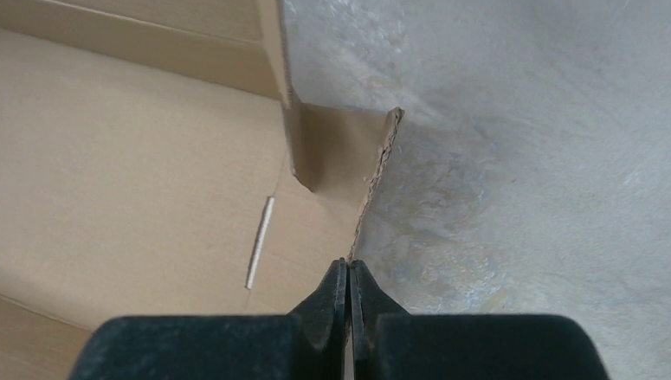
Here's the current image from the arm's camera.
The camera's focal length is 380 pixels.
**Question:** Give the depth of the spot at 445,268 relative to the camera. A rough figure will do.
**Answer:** ~8 inches

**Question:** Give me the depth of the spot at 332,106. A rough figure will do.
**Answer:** ~9 inches

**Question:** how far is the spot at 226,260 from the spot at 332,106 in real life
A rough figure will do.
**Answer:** ~5 inches

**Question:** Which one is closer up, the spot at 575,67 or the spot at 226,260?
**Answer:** the spot at 575,67

